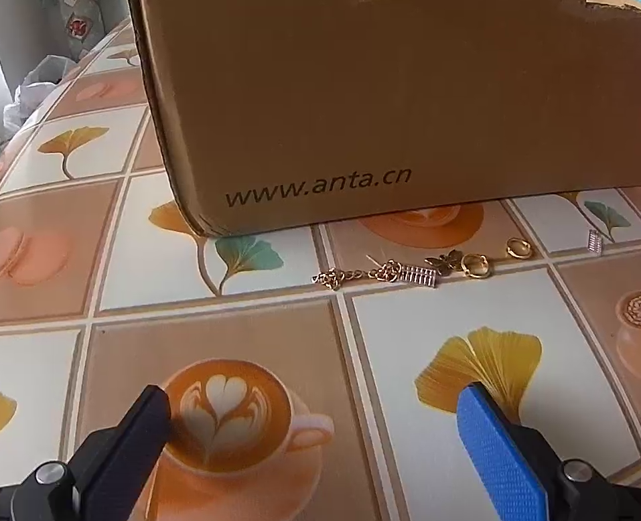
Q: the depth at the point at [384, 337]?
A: approx. 13.9 centimeters
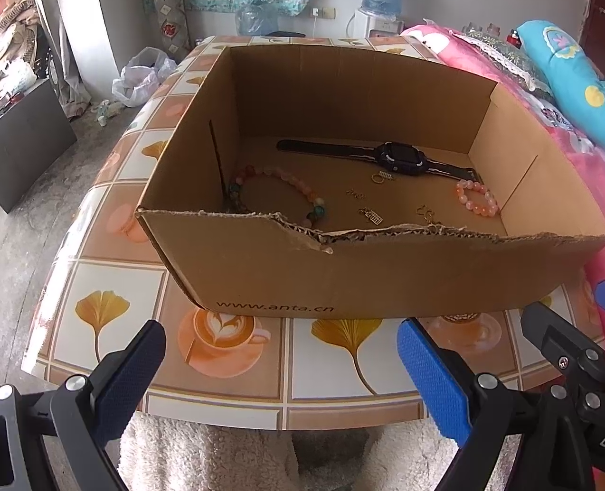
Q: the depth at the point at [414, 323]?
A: approx. 10.4 centimeters
